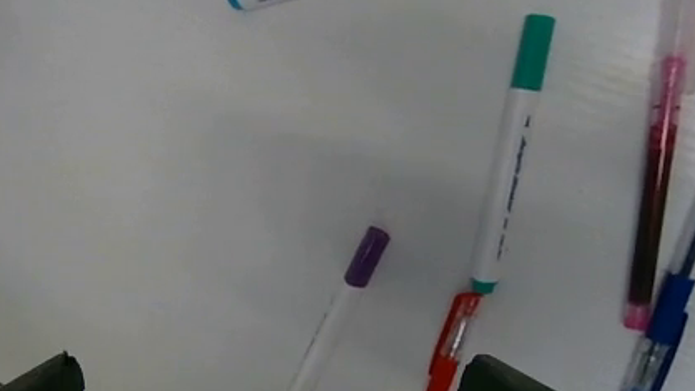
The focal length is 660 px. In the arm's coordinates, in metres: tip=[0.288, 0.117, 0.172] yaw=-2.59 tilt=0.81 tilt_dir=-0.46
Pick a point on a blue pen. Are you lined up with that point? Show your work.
Blue pen: at (690, 250)
Where the gripper would land if lowered vertically: (467, 252)
Gap right in the image ≈ 0.090 m
Gap up in the image ≈ 0.008 m
Image right, in the arm's axes = (cos(yaw), sin(yaw)) = (cos(-2.59), sin(-2.59)) = (-0.852, -0.524)
Image up, in the arm's axes = (-sin(yaw), cos(yaw)) = (0.524, -0.852)
Move = gap right * image right + gap up * image up = 0.090 * (-0.852, -0.524) + 0.008 * (0.524, -0.852) = (-0.072, -0.054) m
Goal = tip + move = (0.288, 0.117) + (-0.072, -0.054) = (0.216, 0.063) m
Distance to move = sqrt((-0.072)^2 + (-0.054)^2) = 0.090 m
Lined up (within 0.02 m)? 0.090 >= 0.02, so no
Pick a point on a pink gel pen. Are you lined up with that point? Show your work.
Pink gel pen: at (657, 150)
Where the gripper would land if lowered vertically: (467, 252)
Gap right in the image ≈ 0.075 m
Gap up in the image ≈ 0.047 m
Image right, in the arm's axes = (cos(yaw), sin(yaw)) = (cos(-2.59), sin(-2.59)) = (-0.852, -0.524)
Image up, in the arm's axes = (-sin(yaw), cos(yaw)) = (0.524, -0.852)
Move = gap right * image right + gap up * image up = 0.075 * (-0.852, -0.524) + 0.047 * (0.524, -0.852) = (-0.039, -0.079) m
Goal = tip + move = (0.288, 0.117) + (-0.039, -0.079) = (0.249, 0.038) m
Distance to move = sqrt((-0.039)^2 + (-0.079)^2) = 0.088 m
Lined up (within 0.02 m)? 0.088 >= 0.02, so no
